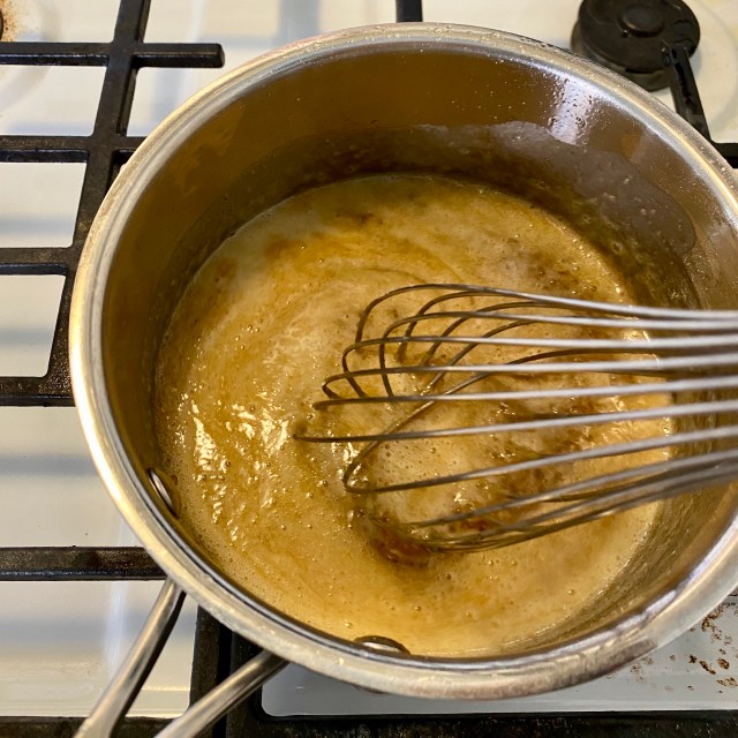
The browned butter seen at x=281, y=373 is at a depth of 40.9 cm.
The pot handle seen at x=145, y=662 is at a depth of 28.9 cm.
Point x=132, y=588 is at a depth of 36.8 cm.
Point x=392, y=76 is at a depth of 39.5 cm.
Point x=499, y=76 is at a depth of 39.1 cm.
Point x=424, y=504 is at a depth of 39.0 cm.
